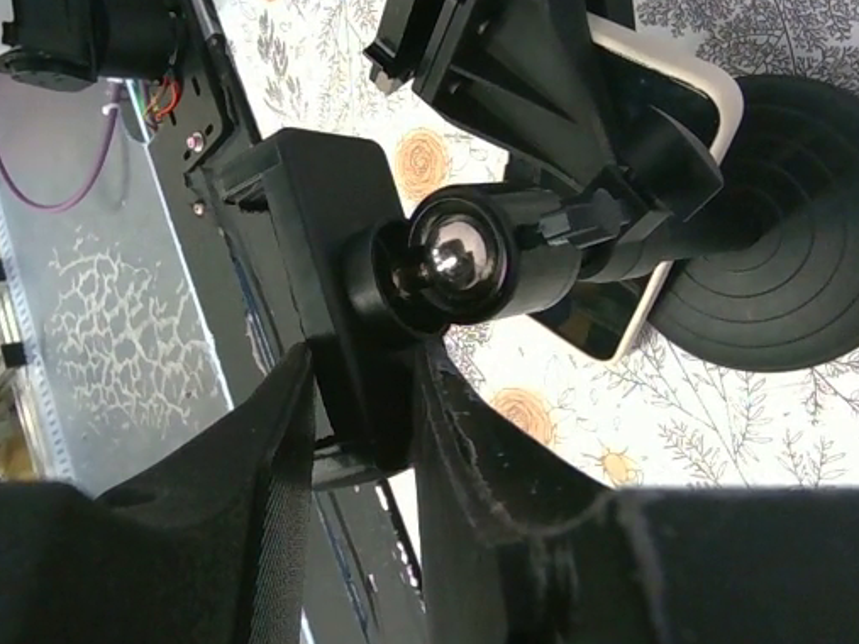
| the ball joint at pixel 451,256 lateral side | Right |
